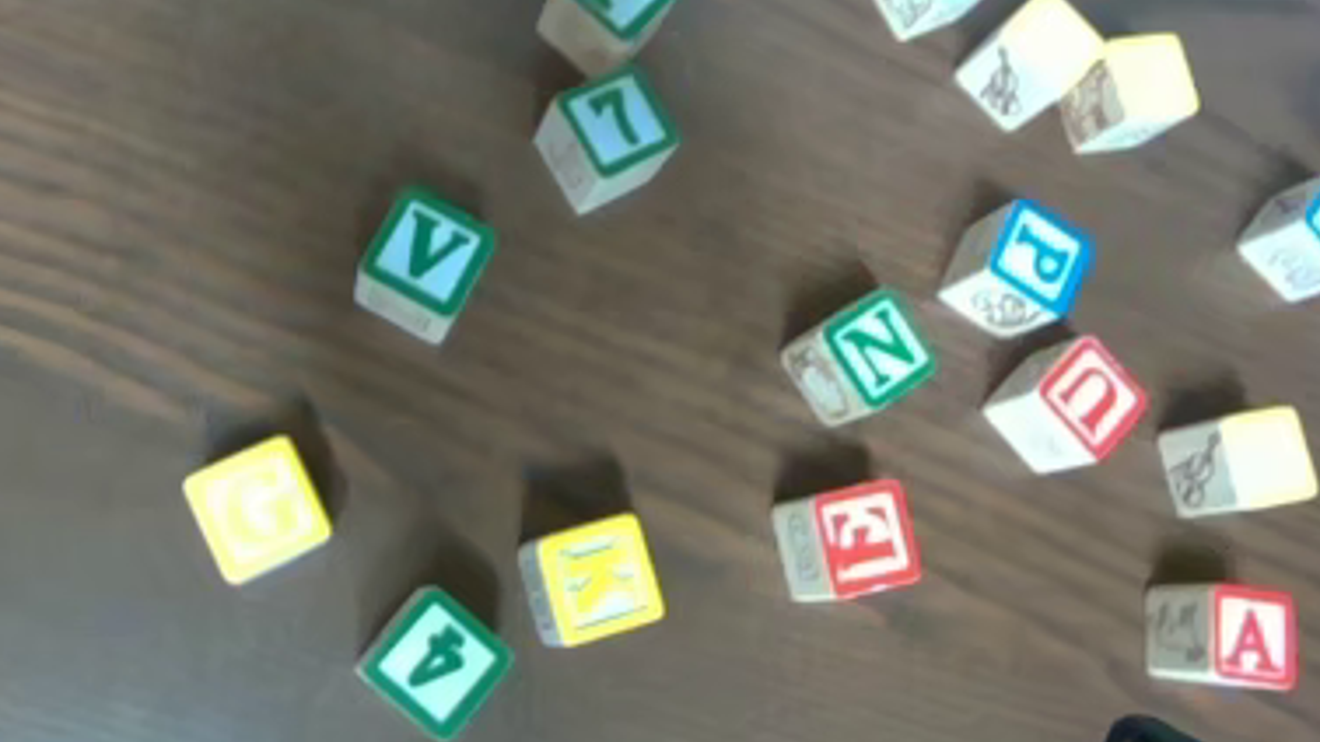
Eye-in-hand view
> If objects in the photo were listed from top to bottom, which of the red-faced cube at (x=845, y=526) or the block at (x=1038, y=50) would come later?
the red-faced cube
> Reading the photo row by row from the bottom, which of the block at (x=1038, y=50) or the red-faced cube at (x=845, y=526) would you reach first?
the red-faced cube
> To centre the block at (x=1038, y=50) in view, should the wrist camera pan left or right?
right
